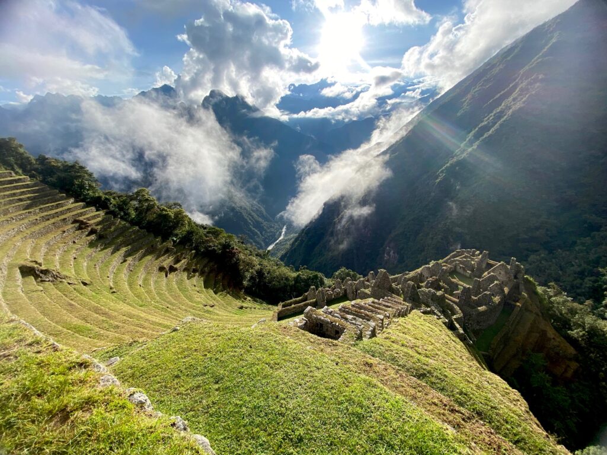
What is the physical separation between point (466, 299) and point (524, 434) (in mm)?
18018

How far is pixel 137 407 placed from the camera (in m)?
6.19

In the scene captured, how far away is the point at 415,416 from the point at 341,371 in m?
2.64

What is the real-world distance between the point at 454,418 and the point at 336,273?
7111 centimetres

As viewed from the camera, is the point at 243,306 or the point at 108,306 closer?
the point at 108,306

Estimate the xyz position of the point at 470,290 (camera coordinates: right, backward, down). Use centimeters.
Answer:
(1754, -2544, 658)

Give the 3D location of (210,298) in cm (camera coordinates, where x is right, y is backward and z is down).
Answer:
(-1284, -3341, 978)

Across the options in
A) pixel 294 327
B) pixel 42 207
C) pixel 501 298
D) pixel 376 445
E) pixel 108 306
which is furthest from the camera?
pixel 42 207

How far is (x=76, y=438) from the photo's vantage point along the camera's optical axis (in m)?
4.62

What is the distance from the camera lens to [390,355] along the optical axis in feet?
35.9

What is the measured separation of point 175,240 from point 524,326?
52.1 metres

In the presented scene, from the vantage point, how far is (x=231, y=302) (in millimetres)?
36375

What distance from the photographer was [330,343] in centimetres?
1148

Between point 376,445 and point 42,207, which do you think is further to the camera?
point 42,207

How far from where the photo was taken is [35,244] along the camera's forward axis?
27203 mm

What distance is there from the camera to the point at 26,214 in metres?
30.8

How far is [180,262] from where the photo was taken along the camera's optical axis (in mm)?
39312

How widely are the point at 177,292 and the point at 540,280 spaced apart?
104465 mm

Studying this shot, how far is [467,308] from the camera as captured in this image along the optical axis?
23.9m

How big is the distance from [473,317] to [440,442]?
2177 cm

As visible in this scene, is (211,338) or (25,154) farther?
(25,154)

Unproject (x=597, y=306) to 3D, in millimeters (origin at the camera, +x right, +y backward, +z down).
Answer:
(71191, -58750, 19070)

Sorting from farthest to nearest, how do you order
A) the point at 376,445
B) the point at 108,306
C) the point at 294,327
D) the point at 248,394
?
the point at 108,306
the point at 294,327
the point at 248,394
the point at 376,445
